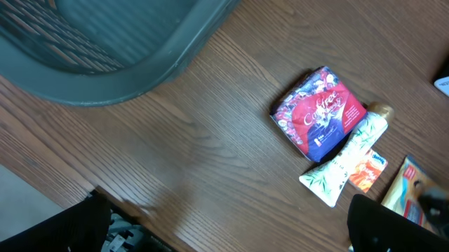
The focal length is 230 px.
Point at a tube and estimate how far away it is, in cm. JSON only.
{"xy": [325, 179], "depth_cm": 40.4}
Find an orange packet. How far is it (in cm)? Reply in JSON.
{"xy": [372, 165], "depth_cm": 42.6}
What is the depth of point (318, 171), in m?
0.413
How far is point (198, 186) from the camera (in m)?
0.420
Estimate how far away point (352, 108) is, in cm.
39.0
